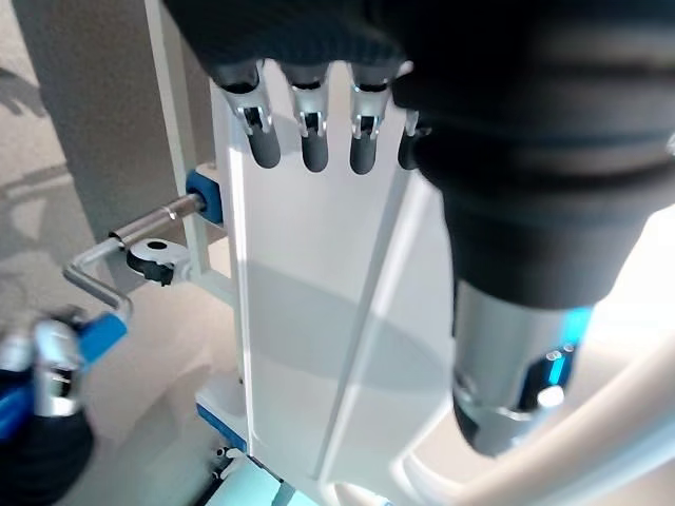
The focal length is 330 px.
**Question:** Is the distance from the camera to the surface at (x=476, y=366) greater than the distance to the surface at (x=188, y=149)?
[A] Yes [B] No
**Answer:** [B]

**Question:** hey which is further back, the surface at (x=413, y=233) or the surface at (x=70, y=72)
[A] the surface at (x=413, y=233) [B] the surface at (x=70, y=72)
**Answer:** [B]

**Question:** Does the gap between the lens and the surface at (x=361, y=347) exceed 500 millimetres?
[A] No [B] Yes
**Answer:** [A]

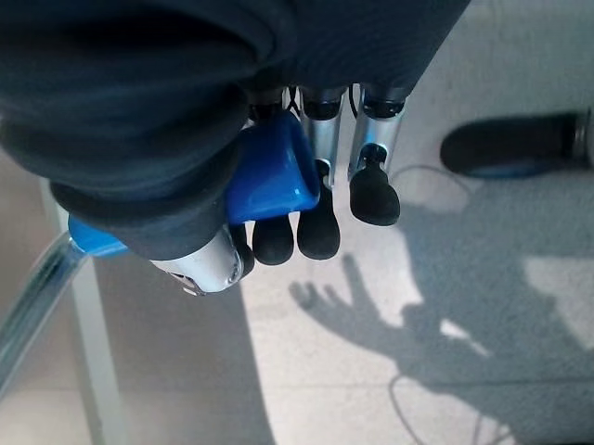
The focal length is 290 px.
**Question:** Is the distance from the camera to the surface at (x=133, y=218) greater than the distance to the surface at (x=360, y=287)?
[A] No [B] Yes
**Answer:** [A]

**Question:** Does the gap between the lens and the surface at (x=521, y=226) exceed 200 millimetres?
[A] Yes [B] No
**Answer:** [A]

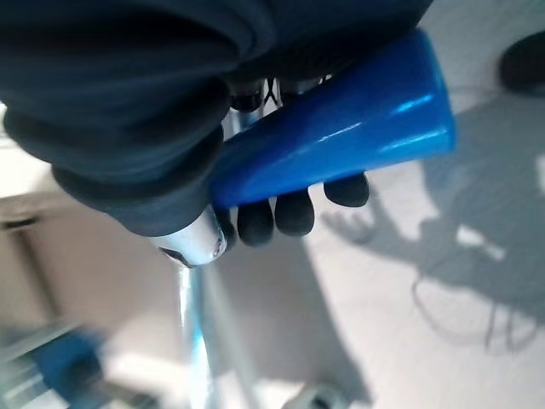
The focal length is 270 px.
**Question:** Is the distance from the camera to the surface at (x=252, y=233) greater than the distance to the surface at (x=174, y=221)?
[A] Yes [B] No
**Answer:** [A]

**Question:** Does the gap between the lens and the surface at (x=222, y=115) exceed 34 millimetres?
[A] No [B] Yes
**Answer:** [B]

